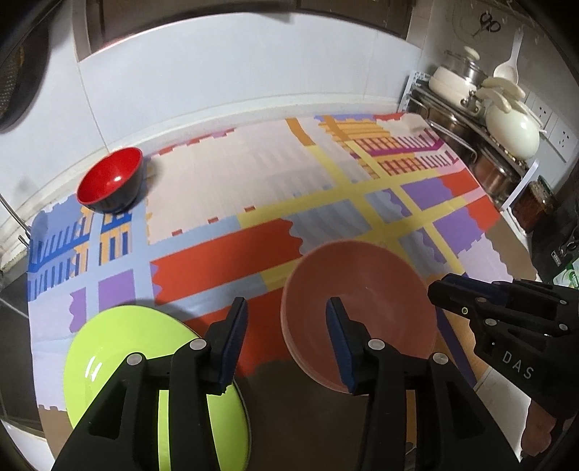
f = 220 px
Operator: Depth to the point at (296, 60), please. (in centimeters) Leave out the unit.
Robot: 31.7
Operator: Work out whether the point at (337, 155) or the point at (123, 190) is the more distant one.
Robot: point at (337, 155)
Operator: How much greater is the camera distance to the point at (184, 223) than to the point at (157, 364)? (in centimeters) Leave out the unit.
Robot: 19.9
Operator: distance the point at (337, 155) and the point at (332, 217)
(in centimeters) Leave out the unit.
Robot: 14.7
